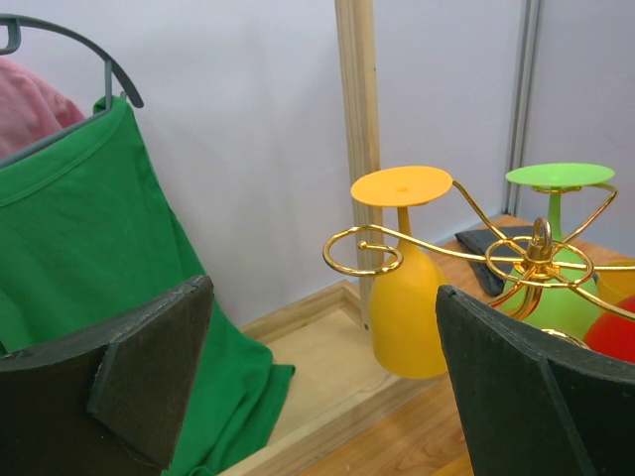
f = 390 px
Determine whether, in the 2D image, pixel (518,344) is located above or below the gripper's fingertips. Below.
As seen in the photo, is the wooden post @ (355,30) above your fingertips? Yes.
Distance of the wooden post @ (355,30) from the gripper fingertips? 34.7 cm.
